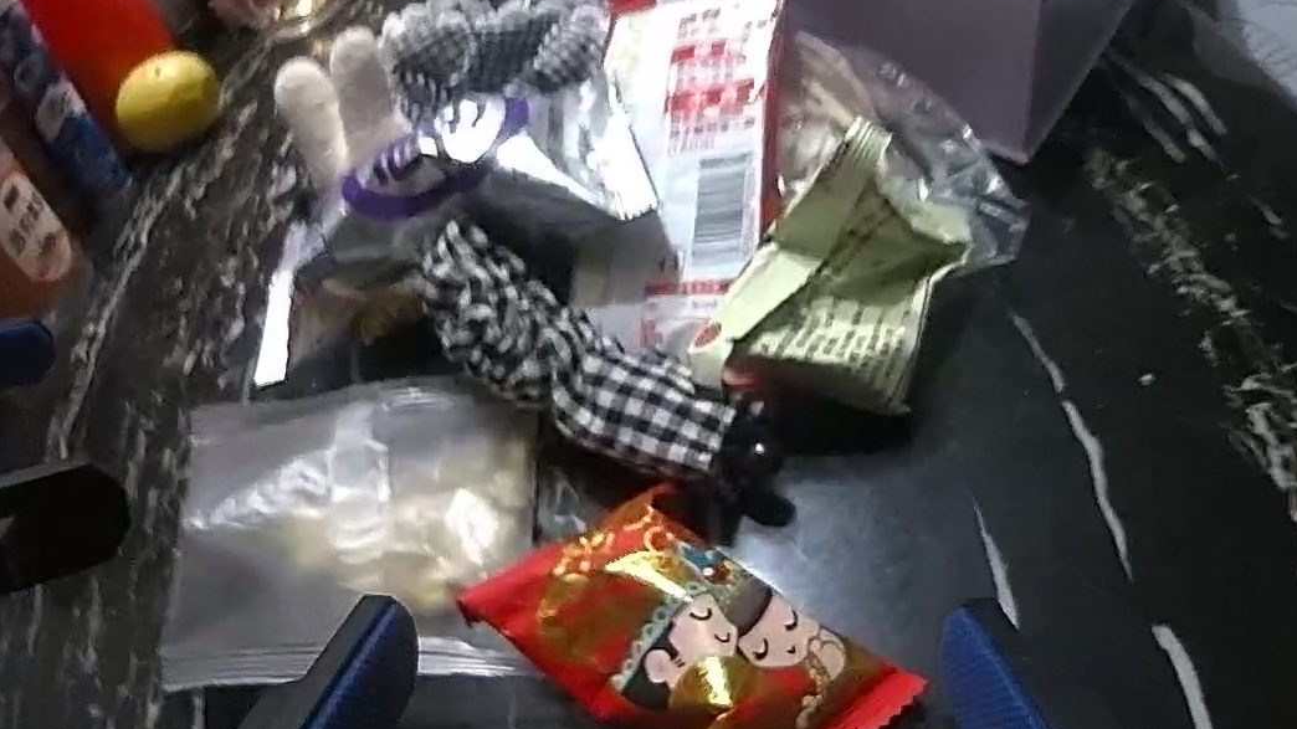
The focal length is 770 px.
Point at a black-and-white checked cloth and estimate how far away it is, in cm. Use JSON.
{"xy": [635, 409], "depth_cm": 15.4}
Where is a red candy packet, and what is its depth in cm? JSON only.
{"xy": [746, 701], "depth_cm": 11.1}
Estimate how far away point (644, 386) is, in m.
0.156
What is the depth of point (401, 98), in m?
0.221
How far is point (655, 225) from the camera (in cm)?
18.8
